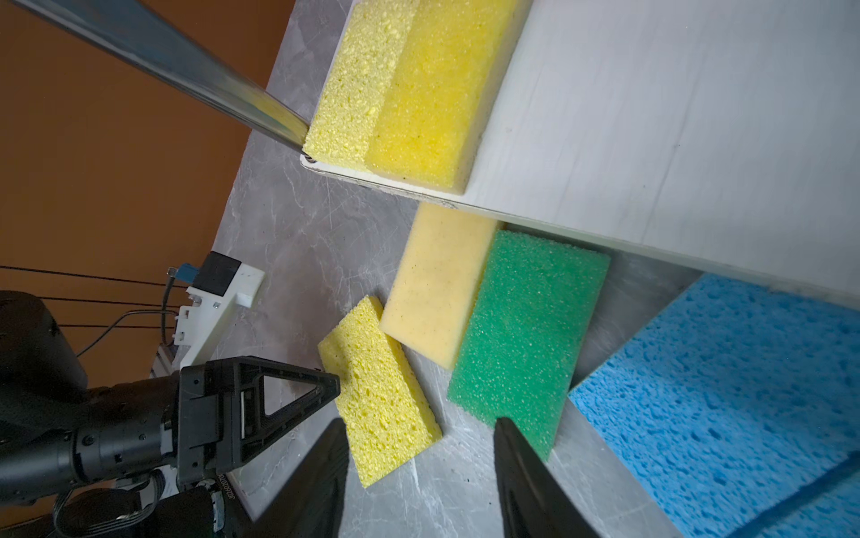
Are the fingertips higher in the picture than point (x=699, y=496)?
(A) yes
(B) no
(A)
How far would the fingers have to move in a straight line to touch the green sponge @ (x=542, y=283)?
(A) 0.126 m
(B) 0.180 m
(A)
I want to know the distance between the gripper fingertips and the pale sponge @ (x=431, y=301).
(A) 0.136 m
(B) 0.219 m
(A)
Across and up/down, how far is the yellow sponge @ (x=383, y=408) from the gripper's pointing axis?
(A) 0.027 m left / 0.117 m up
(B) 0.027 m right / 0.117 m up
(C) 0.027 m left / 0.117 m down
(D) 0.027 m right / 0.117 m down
(C)
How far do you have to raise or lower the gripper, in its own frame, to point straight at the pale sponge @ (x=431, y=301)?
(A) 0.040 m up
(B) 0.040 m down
(B)
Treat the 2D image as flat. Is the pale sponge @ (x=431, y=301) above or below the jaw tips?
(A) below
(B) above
(B)
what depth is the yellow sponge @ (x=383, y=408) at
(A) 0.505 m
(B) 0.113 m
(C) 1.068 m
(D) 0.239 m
(D)
